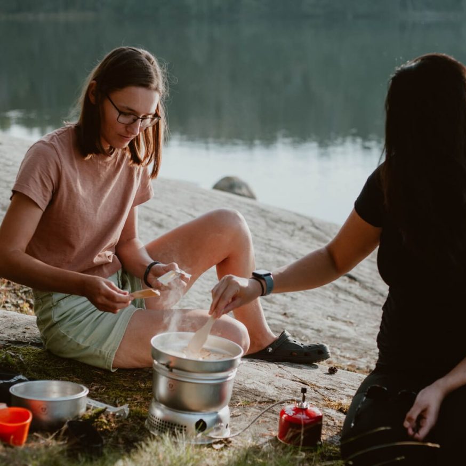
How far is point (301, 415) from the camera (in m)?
3.03
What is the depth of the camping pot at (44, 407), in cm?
284.8
